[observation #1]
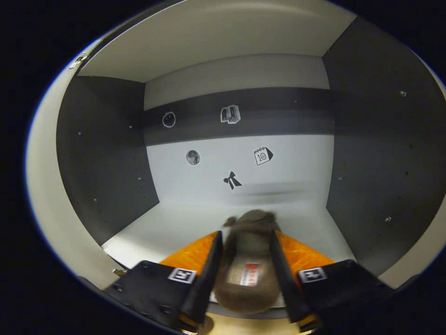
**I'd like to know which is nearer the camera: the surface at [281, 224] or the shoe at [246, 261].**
The shoe at [246, 261], it seems.

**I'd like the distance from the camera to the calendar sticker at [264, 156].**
Around 314 millimeters.

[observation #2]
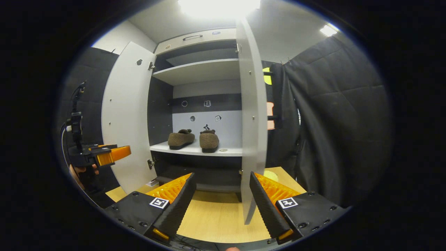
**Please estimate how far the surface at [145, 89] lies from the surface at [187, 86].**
approx 330 millimeters

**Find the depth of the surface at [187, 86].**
The surface at [187, 86] sits about 702 millimeters away.

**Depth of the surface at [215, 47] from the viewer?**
I'd say 455 millimeters.

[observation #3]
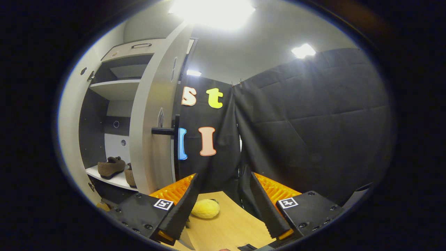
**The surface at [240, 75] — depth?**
Roughly 1372 millimeters from the viewpoint.

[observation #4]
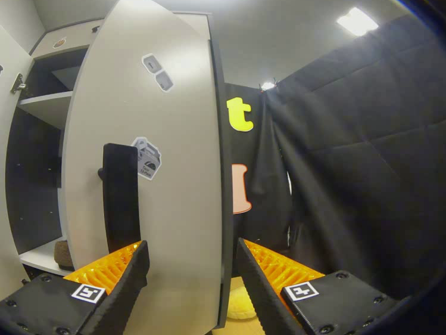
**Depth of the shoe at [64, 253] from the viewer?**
I'd say 246 millimeters.

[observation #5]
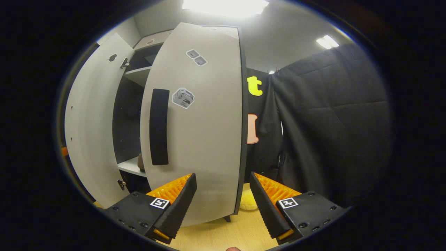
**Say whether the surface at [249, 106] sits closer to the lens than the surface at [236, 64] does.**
no

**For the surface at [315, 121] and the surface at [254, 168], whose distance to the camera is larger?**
The farther one is the surface at [254, 168].

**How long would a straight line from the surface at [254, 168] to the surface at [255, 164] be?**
Looks like 49 millimeters.

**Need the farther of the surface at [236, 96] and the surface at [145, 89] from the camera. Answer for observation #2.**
The surface at [236, 96] is the farther one.

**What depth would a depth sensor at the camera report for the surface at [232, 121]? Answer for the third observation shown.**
Looks like 1230 millimeters.

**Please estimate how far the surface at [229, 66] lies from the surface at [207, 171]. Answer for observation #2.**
I get 645 millimeters.

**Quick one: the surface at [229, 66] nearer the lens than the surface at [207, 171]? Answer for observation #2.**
yes

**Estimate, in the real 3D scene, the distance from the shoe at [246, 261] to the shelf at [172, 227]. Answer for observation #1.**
Close to 249 millimeters.

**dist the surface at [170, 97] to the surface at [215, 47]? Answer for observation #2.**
Close to 473 millimeters.

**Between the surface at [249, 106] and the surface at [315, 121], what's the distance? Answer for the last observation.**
It comes to 663 millimeters.

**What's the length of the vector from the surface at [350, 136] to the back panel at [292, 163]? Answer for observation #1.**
It comes to 144 millimeters.

